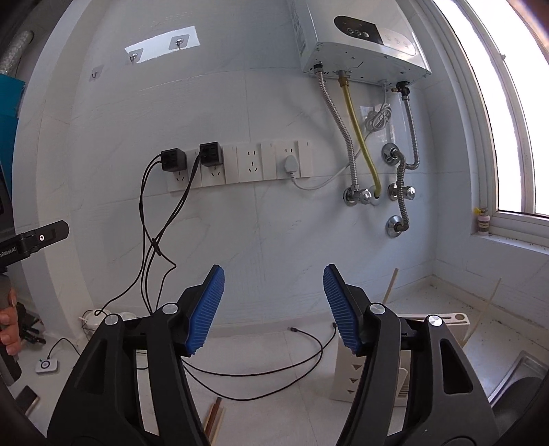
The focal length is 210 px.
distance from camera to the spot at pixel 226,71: 438 millimetres
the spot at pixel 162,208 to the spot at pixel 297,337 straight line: 472 millimetres
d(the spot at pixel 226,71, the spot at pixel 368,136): 410 millimetres
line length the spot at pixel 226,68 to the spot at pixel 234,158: 253 millimetres
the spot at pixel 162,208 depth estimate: 462 millimetres
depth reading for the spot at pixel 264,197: 487 millimetres
